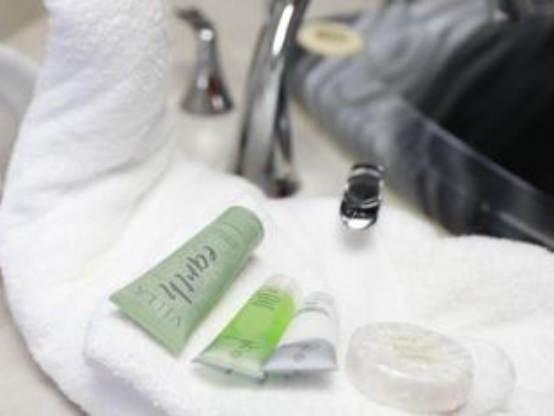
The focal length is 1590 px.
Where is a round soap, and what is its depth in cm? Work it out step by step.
Location: (409, 367)
Endpoints: (348, 351), (469, 384)
Span in pixels = √((469 − 348)² + (384 − 351)²) = 125 px
True span ≈ 5.6 cm
Distance = focal length × true span / span in pixels = 1590 × 5.6 / 125 = 71.2 cm
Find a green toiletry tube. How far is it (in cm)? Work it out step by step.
Location: (190, 278)
Endpoints: (141, 326), (256, 217)
Span in pixels = √((256 − 141)² + (326 − 217)²) = 158 px
True span ≈ 7.6 cm
Distance = focal length × true span / span in pixels = 1590 × 7.6 / 158 = 76.5 cm
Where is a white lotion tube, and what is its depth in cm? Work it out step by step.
Location: (308, 338)
Endpoints: (286, 374), (331, 296)
Span in pixels = √((331 − 286)² + (374 − 296)²) = 90 px
True span ≈ 4.1 cm
Distance = focal length × true span / span in pixels = 1590 × 4.1 / 90 = 72.4 cm
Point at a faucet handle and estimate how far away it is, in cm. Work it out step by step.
Location: (205, 70)
Endpoints: (197, 9), (210, 114)
Span in pixels = √((210 − 197)² + (114 − 9)²) = 106 px
True span ≈ 7.3 cm
Distance = focal length × true span / span in pixels = 1590 × 7.3 / 106 = 109.5 cm
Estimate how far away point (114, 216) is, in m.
0.818
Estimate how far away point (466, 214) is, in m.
0.952
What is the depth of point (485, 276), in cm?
78.7
